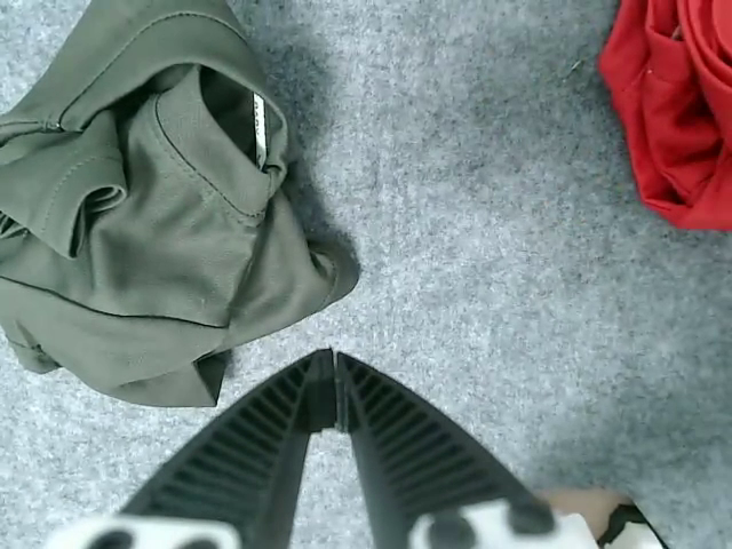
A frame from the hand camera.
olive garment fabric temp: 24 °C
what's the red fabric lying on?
a speckled grey surface
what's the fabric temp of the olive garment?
The olive garment's fabric is at 24 °C.
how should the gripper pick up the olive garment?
pinch a raised fold and lift
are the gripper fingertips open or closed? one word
closed
Farther one, pixel (495, 275) or the bunched olive-green shirt near (150, 217)?
pixel (495, 275)
